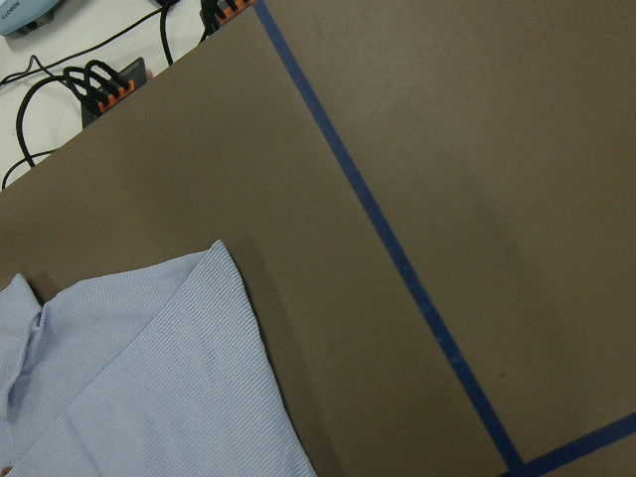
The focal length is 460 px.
Looking through the camera, point [59, 320] is about 397 mm away.
In this image, the depth of point [558, 37] is roughly 317 mm.
Measured from the camera, the closer of point [135, 447] and point [537, 302] is point [537, 302].
From the lens, point [428, 179] is about 328 mm away.
Of point [192, 189] and point [421, 184], the one with the larger depth is point [192, 189].
